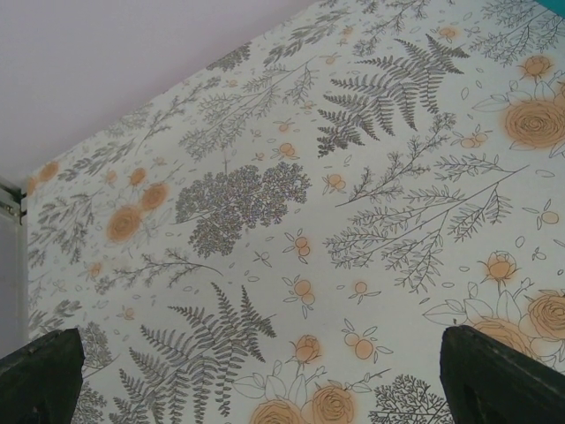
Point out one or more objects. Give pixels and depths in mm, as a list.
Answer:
- flowered cloth (247, 195): 344 mm

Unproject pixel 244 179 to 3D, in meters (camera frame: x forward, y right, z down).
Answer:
(0.353, -0.035, -0.030)

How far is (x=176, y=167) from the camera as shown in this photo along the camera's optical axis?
38.6cm

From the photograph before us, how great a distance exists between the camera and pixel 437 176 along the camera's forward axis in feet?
0.988

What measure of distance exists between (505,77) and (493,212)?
0.123 m

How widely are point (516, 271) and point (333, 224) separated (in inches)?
4.90

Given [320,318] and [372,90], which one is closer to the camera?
[320,318]

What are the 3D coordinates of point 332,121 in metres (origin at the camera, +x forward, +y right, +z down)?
(0.353, 0.045, -0.083)

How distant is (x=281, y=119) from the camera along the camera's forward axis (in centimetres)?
37.3

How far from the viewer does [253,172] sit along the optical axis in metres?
0.354

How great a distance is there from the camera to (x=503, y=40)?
0.340m

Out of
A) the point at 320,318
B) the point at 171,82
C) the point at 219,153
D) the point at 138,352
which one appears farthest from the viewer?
the point at 171,82

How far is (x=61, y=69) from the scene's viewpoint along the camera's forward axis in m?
0.392

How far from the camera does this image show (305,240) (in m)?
0.309

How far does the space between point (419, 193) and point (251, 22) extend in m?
0.283

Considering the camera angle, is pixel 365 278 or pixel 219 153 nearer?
pixel 365 278

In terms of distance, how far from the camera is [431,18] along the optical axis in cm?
37.4

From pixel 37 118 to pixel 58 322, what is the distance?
0.241 metres
